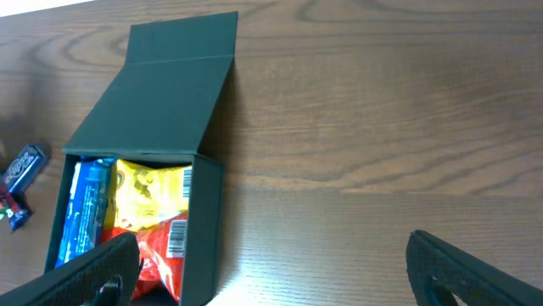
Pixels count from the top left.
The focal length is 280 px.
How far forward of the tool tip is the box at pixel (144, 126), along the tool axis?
That'd be 264 mm.
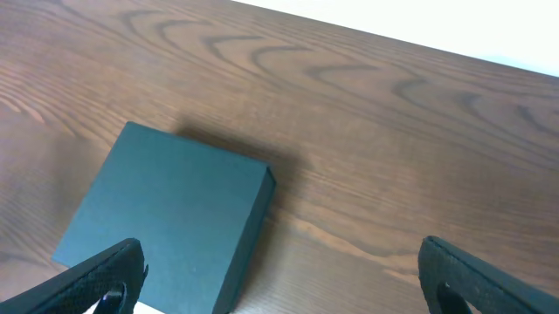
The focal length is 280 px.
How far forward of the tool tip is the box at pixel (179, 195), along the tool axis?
That'd be 203 mm.
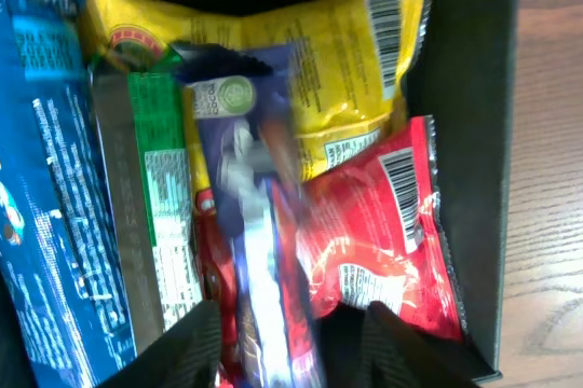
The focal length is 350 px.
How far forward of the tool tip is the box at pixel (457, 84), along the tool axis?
That'd be 79 mm.
